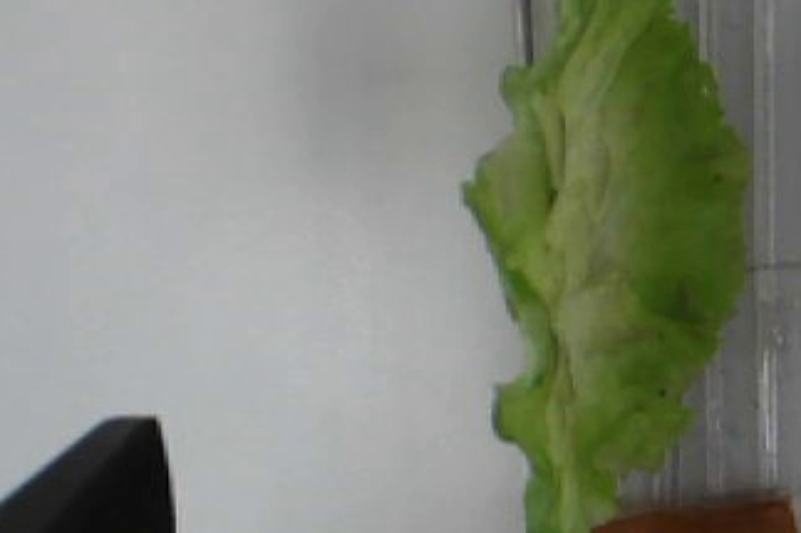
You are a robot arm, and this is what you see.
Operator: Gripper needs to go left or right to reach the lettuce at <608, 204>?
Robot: right
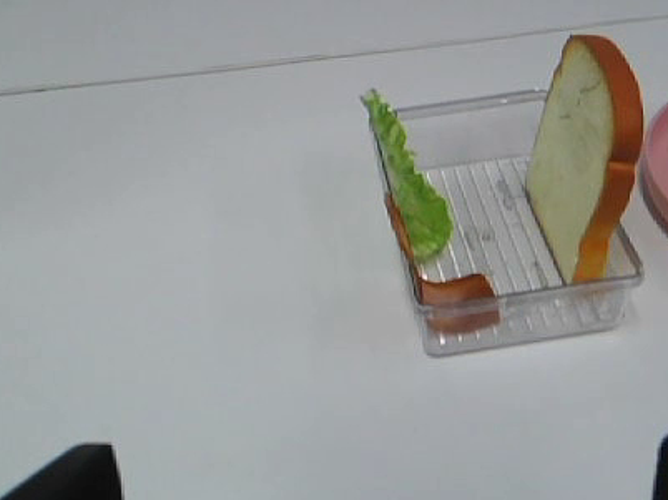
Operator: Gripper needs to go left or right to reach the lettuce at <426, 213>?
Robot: right
